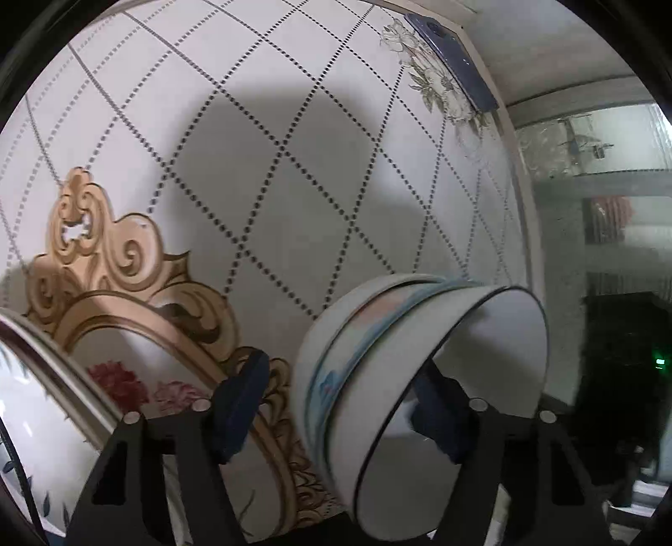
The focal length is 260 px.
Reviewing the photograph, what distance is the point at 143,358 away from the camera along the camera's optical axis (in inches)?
4.16

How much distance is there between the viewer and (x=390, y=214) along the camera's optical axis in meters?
0.16

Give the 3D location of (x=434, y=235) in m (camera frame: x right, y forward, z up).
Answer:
(0.074, 0.183, 0.038)

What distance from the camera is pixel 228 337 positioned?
0.13 meters

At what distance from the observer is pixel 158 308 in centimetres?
10.9

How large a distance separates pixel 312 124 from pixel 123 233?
127 millimetres

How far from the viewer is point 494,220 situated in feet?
0.72

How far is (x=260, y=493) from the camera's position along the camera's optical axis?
0.14 m

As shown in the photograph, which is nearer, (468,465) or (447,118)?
(468,465)

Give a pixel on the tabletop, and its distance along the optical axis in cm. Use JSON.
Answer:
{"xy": [294, 147], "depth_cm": 13.4}

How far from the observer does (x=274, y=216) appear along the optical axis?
13.3cm

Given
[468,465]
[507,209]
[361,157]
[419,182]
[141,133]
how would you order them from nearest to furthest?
[468,465]
[141,133]
[361,157]
[419,182]
[507,209]

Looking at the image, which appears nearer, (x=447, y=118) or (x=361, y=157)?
(x=361, y=157)

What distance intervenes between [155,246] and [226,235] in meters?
0.04

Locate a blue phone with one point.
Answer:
(458, 63)

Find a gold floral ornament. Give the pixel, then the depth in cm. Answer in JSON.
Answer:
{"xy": [118, 269], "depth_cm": 9.8}

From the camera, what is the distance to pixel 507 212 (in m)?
0.23

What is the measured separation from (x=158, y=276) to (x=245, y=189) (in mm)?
65

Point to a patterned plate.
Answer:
(30, 399)

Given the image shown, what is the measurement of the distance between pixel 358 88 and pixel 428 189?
0.308 ft

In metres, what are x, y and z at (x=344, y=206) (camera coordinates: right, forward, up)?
(0.004, 0.150, 0.047)
